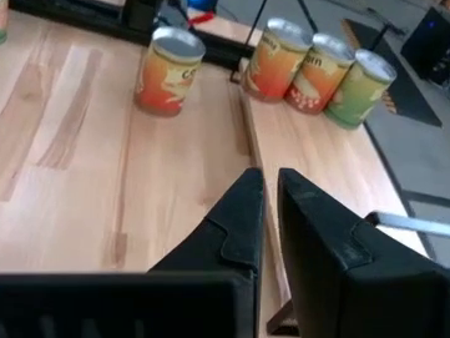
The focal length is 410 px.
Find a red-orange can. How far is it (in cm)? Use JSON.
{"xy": [286, 41], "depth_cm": 52.1}
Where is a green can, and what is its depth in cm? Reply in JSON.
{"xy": [369, 79], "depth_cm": 55.8}
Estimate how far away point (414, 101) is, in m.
2.889
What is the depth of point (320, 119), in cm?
60.4
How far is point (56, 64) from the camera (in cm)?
53.8
